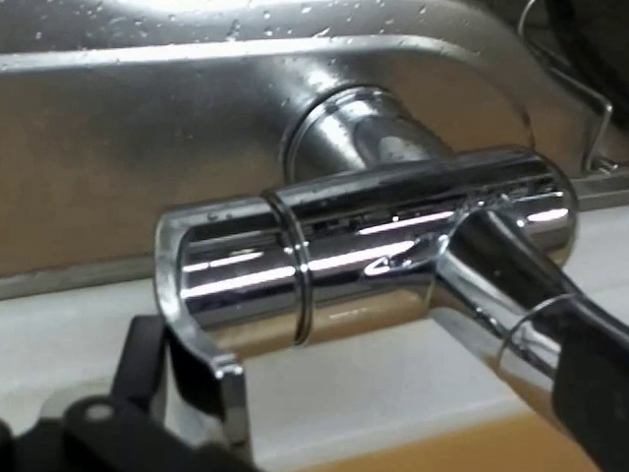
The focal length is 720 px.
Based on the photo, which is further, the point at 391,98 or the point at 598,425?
the point at 391,98

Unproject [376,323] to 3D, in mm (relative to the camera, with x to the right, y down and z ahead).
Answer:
(18, 26, 216)

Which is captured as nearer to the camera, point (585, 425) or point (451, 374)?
point (585, 425)

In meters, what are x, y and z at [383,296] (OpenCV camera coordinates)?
(0.020, 0.018, 0.212)

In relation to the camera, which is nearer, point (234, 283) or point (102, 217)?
point (234, 283)

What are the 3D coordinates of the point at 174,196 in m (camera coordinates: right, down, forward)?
(-0.052, -0.015, 0.262)

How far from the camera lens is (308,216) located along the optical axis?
20.9 centimetres

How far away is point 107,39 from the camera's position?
22.3cm

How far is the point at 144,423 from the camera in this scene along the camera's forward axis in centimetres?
10.9

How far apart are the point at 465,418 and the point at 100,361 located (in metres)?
0.166

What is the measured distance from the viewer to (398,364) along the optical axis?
32.9 cm

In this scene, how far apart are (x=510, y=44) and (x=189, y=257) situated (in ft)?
0.549

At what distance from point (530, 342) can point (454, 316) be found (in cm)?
2.7

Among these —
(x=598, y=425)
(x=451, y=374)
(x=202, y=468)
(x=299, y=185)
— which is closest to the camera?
(x=202, y=468)

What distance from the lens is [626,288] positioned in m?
0.414

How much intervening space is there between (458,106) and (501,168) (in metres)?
0.070

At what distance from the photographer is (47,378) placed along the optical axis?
0.910ft

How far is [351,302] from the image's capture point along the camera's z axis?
209mm

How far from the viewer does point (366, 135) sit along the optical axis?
256 millimetres

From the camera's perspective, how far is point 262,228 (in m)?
0.206

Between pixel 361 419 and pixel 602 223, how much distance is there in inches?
6.38

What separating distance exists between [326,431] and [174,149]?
13.8cm

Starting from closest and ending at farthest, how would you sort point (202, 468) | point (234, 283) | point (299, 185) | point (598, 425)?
1. point (202, 468)
2. point (598, 425)
3. point (234, 283)
4. point (299, 185)
